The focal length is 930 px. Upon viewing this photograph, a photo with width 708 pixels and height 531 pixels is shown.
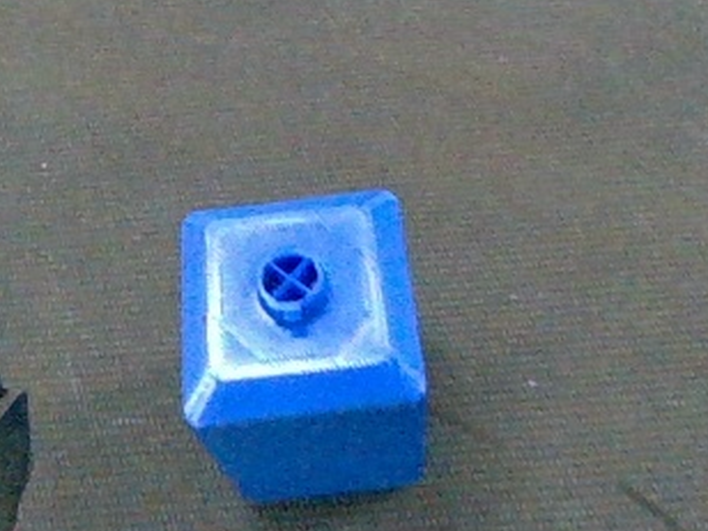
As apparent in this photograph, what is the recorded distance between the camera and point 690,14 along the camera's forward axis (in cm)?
29.9

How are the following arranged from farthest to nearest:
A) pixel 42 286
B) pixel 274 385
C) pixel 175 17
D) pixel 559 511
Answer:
1. pixel 175 17
2. pixel 42 286
3. pixel 559 511
4. pixel 274 385

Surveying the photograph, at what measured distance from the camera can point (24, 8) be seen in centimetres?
31.6

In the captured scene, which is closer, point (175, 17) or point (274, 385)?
point (274, 385)

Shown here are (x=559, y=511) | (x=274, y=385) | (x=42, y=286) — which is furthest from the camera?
(x=42, y=286)

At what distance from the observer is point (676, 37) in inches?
11.58

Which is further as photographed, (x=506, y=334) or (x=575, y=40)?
(x=575, y=40)

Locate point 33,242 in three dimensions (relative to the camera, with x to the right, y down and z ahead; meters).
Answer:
(-0.094, -0.007, 0.270)

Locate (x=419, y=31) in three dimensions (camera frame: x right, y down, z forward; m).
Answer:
(0.022, -0.077, 0.300)

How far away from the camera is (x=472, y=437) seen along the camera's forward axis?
23.6 cm

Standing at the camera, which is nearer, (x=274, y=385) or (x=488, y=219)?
(x=274, y=385)

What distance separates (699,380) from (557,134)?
3.25 inches

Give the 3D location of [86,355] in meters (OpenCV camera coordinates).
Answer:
(-0.072, 0.024, 0.253)

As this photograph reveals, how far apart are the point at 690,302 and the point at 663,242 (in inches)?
0.74

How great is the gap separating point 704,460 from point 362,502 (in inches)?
3.30

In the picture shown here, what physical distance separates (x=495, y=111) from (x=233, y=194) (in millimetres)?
84

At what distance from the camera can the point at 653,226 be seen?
26.2 centimetres

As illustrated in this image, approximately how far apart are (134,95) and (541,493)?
17.2 cm

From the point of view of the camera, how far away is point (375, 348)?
17.3 centimetres

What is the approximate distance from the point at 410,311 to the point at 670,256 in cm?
11.1

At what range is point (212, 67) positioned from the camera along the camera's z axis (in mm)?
298

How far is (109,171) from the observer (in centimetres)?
28.1

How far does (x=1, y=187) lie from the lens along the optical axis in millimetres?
280
